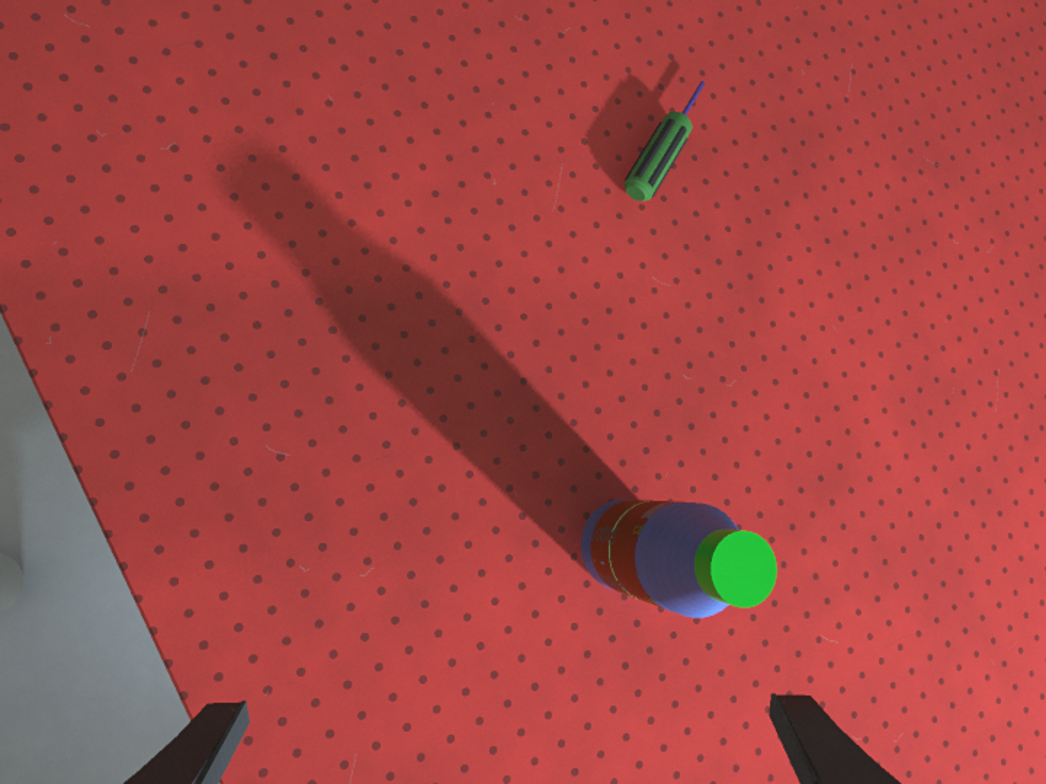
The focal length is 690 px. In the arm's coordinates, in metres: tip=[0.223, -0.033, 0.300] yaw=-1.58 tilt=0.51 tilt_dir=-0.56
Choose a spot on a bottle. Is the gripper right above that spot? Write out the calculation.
Bottle: pixel (677, 556)
Where the gripper would land: (400, 574)
Gap right in the picture ≈ 0.107 m
Gap up in the picture ≈ 0.014 m
Picture right, in the arm's axes = (cos(yaw), sin(yaw)) = (cos(-1.58), sin(-1.58)) = (-0.009, -1.000)
Picture up, in the arm's axes = (-sin(yaw), cos(yaw)) = (1.000, -0.009)
Move = gap right × picture right + gap up × picture up = 0.107 × (-0.009, -1.000) + 0.014 × (1.000, -0.009) = (0.013, -0.107) m
Target = tip + move = (0.223, -0.033) + (0.013, -0.107) = (0.236, -0.140) m
Distance to move = √(0.013² + (-0.107)²) = 0.108 m
Lined up (within 0.02 m)? 0.108 ≥ 0.02, so no
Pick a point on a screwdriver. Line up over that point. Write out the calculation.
Screwdriver: pixel (660, 153)
Where the gripper would land: (400, 574)
Gap right in the picture ≈ 0.147 m
Gap up in the picture ≈ 0.237 m
Picture right, in the arm's axes = (cos(yaw), sin(yaw)) = (cos(-1.58), sin(-1.58)) = (-0.009, -1.000)
Picture up, in the arm's axes = (-sin(yaw), cos(yaw)) = (1.000, -0.009)
Move = gap right × picture right + gap up × picture up = 0.147 × (-0.009, -1.000) + 0.237 × (1.000, -0.009) = (0.236, -0.149) m
Target = tip + move = (0.223, -0.033) + (0.236, -0.149) = (0.459, -0.182) m
Distance to move = √(0.236² + (-0.149)²) = 0.279 m
Lined up before moving (within 0.02 m)? 0.279 ≥ 0.02, so no
